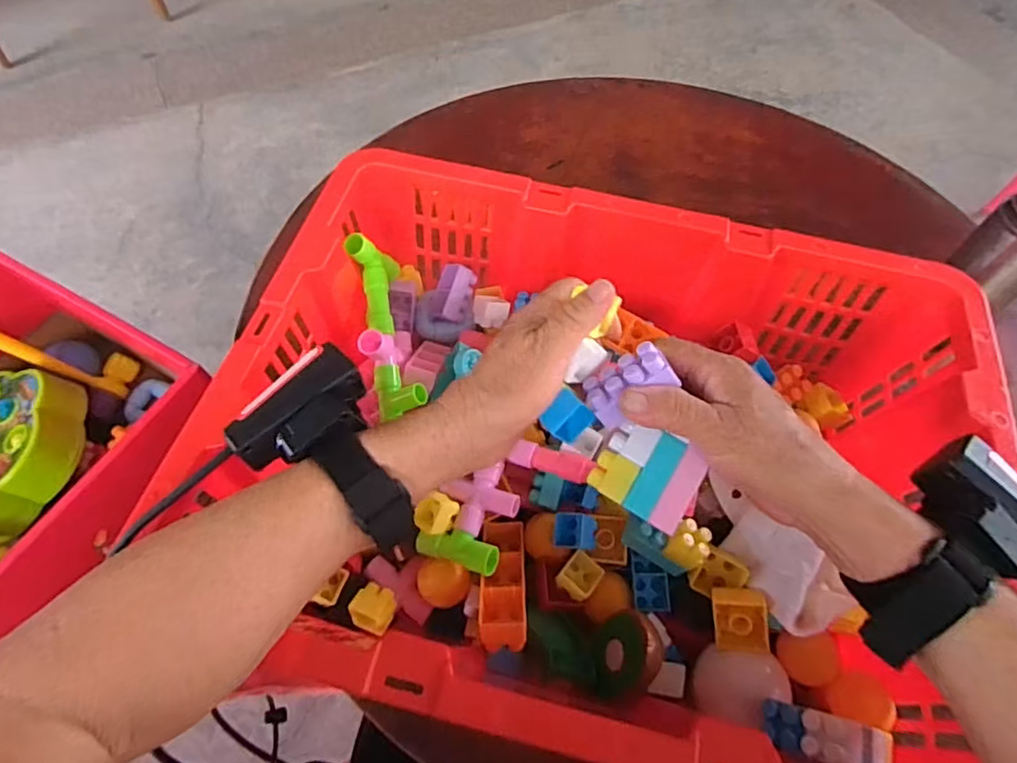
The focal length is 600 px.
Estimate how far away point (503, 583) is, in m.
0.40
